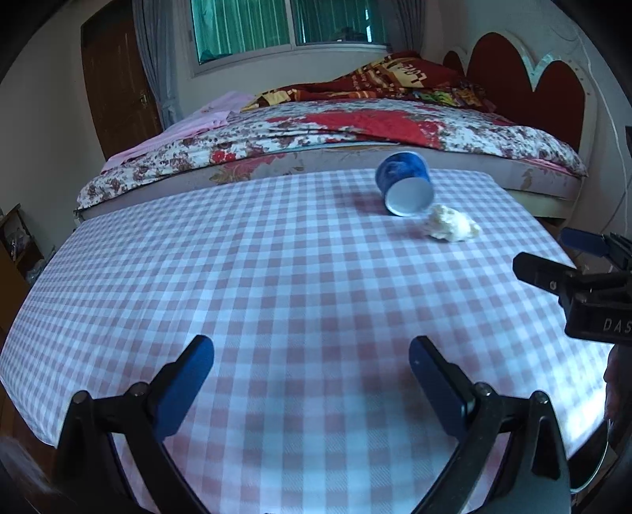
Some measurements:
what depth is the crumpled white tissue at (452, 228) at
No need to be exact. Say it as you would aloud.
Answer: Twenty-four centimetres
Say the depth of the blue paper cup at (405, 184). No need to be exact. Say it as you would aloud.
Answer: Twenty-seven centimetres
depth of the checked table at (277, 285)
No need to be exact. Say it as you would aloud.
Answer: Twenty-five centimetres
